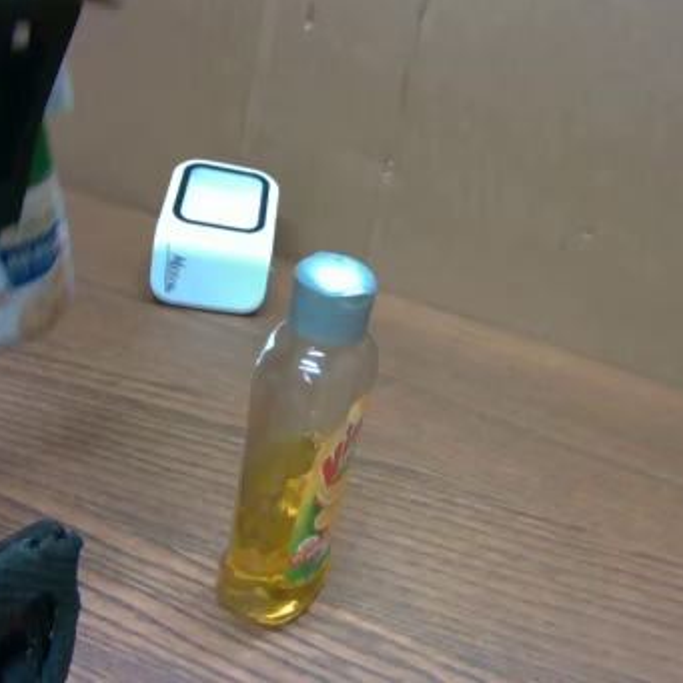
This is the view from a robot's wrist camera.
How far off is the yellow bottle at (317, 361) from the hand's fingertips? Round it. 15 cm
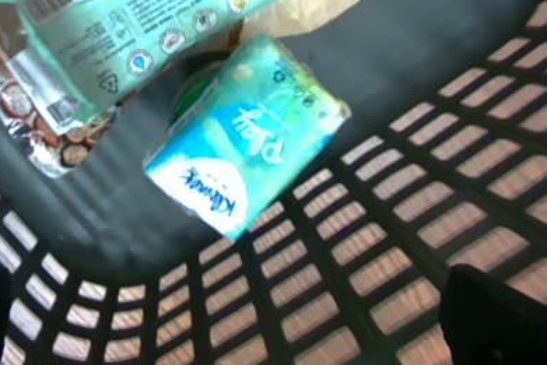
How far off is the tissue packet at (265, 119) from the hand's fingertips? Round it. 9 cm
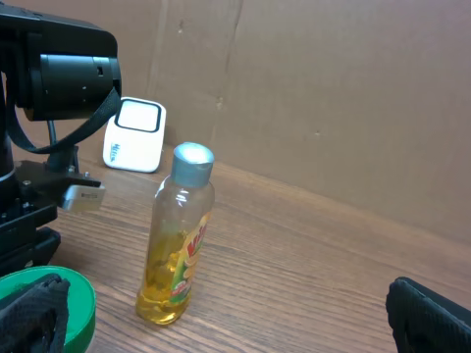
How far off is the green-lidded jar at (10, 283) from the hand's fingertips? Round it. 17 cm
